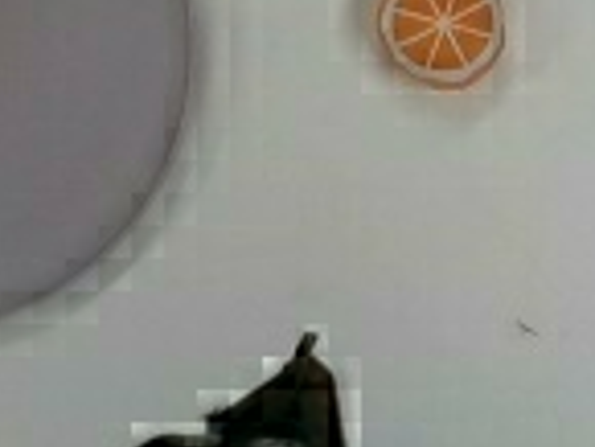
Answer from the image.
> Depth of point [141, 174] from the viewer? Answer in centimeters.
54.0 cm
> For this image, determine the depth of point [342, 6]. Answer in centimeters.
54.1 cm
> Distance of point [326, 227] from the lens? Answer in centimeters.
53.9 cm
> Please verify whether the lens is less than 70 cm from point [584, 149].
yes
